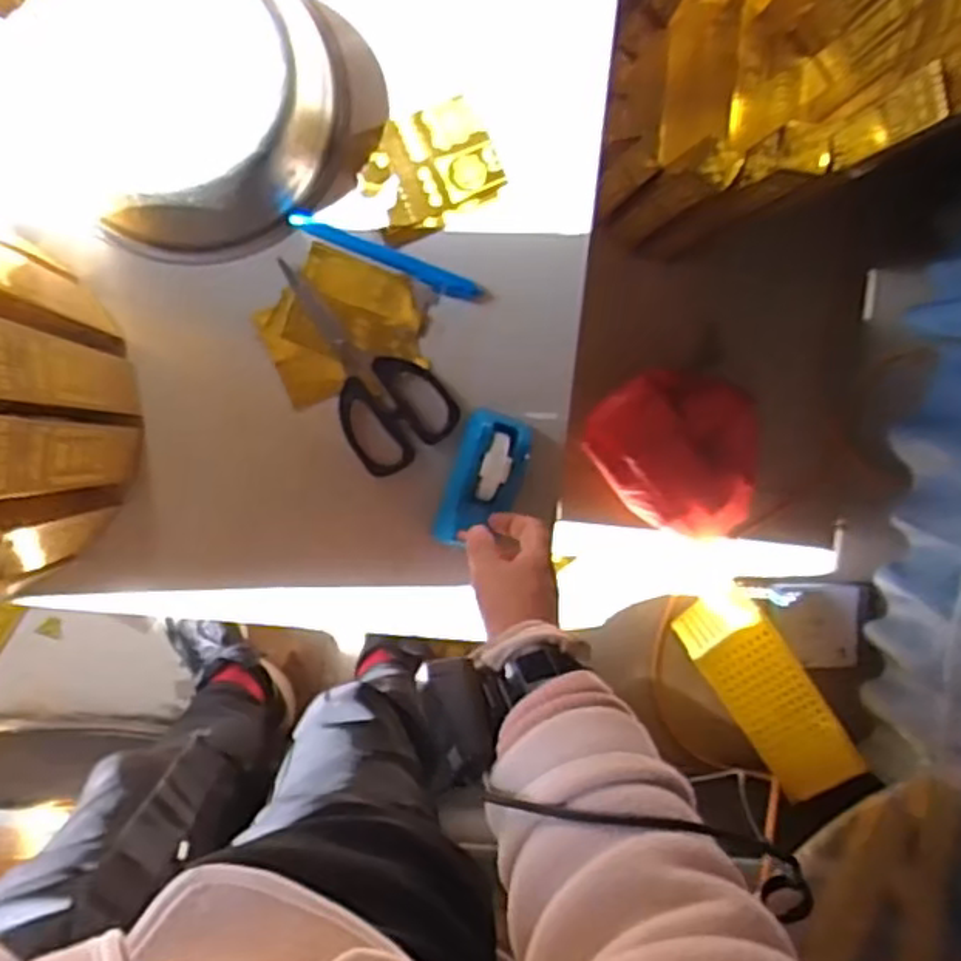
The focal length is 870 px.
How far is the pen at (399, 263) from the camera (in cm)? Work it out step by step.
Opposite edges: (289, 217), (484, 299)
Real span across the view: about 17.3 cm
Apparent span = sqrt((484 - 289)^2 + (299 - 217)^2) = 212 px
Depth = focal length * real span / apparent span = 870 * 17.3 / 212 = 71.0 cm
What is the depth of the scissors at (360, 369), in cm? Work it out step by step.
Opposite edges: (278, 262), (416, 450)
Real span across the view: about 18.8 cm
Apparent span = sqrt((416 - 278)^2 + (450 - 262)^2) = 233 px
Depth = focal length * real span / apparent span = 870 * 18.8 / 233 = 70.2 cm
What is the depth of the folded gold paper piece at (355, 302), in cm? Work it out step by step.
Opposite edges: (260, 341), (415, 288)
Real span across the view: about 13.2 cm
Apparent span = sqrt((415 - 260)^2 + (341 - 288)^2) = 164 px
Depth = focal length * real span / apparent span = 870 * 13.2 / 164 = 70.0 cm
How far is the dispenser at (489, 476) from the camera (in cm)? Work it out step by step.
Opposite edges: (493, 410), (449, 545)
Real span across the view: about 11.2 cm
Apparent span = sqrt((493 - 449)^2 + (545 - 410)^2) = 142 px
Depth = focal length * real span / apparent span = 870 * 11.2 / 142 = 68.6 cm
